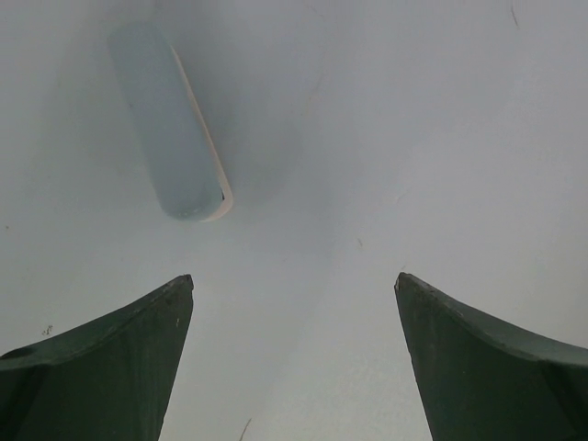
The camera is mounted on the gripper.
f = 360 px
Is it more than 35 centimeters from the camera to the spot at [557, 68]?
No

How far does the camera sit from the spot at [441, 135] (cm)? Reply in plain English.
From where the picture was taken, the spot at [441, 135] is about 20.9 centimeters away.

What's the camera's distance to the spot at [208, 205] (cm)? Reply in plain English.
Judging by eye, the spot at [208, 205] is 17.5 centimeters from the camera.

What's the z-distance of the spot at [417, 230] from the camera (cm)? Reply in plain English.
From the viewpoint of this photo, the spot at [417, 230] is 21.5 centimeters away.

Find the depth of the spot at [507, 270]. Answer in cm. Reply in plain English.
The spot at [507, 270] lies at roughly 21.8 centimeters from the camera.

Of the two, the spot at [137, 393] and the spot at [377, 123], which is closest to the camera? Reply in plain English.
Between the spot at [137, 393] and the spot at [377, 123], the one more in the foreground is the spot at [137, 393].

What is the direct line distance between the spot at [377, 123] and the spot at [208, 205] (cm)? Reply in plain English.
Between the spot at [377, 123] and the spot at [208, 205], the distance is 10.8 centimeters.

